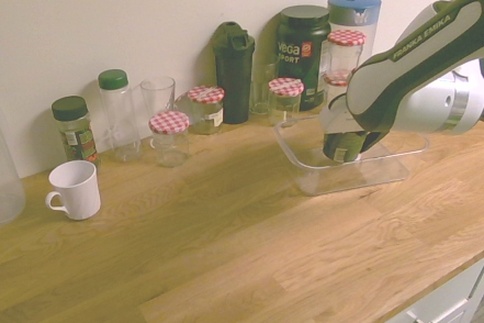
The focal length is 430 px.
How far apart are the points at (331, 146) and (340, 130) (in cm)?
7.4
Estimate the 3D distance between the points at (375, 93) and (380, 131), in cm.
5.7
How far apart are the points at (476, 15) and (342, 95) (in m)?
0.28
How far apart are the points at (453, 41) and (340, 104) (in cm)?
26.7
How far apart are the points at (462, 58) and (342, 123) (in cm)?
29.5
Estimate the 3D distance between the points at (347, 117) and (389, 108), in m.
0.19
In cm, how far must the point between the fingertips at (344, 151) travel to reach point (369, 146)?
4.8
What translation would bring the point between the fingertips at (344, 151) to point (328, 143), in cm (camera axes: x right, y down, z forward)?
-4.0, -1.3, -3.0
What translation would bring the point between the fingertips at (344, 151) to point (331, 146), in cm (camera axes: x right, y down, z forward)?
-3.8, -0.5, -4.4
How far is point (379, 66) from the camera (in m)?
0.54
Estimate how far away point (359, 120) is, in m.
0.57
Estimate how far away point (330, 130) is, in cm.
74.6
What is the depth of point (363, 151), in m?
0.86
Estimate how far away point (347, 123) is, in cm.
73.7
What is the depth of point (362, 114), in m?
0.56
